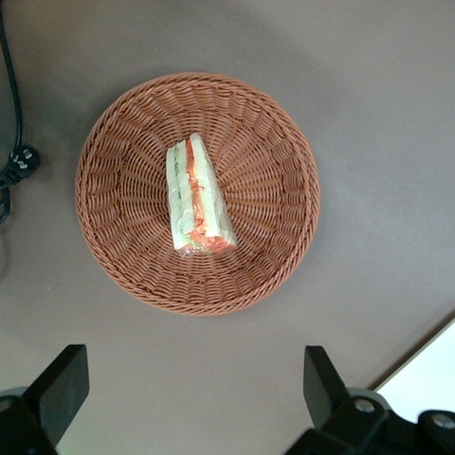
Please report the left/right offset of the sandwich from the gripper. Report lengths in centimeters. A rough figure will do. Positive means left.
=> +2
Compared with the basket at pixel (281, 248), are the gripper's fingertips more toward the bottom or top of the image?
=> bottom
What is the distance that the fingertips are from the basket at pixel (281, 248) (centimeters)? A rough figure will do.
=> 32
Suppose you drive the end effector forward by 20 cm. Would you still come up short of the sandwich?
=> yes
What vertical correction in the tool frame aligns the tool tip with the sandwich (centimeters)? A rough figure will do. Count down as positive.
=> -5
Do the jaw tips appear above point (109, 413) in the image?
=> yes
